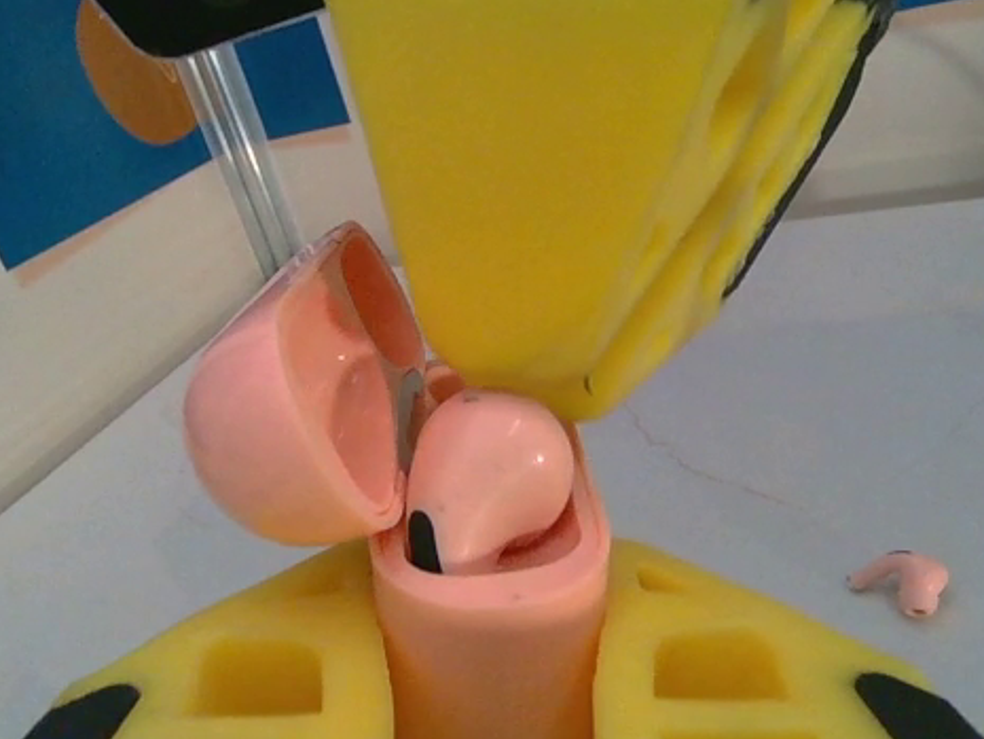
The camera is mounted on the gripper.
1. Could you tell me the width of the pale pink stemmed earbud?
A) 1.5 centimeters
B) 5.0 centimeters
C) 2.7 centimeters
A) 1.5 centimeters
2. Taking depth into account, what's the distance between the pale pink stemmed earbud at (487, 475) and the glossy pink plastic charging case at (494, 665)?
A) 2.9 centimeters
B) 1.5 centimeters
B) 1.5 centimeters
3. Distance of the pale pink stemmed earbud from the lens?
A) 3.3 centimeters
B) 7.0 centimeters
B) 7.0 centimeters
